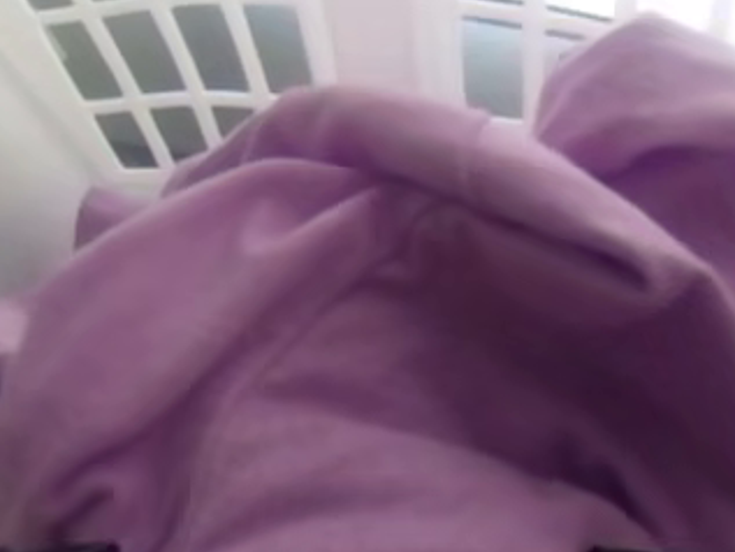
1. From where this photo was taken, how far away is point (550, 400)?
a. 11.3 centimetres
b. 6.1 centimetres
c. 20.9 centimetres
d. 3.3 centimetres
a
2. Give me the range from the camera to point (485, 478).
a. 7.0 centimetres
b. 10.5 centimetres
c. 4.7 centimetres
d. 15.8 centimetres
b
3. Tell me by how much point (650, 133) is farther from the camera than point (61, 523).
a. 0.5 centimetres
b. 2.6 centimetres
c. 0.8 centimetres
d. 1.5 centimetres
b
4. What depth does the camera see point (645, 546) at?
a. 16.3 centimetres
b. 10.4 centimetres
b
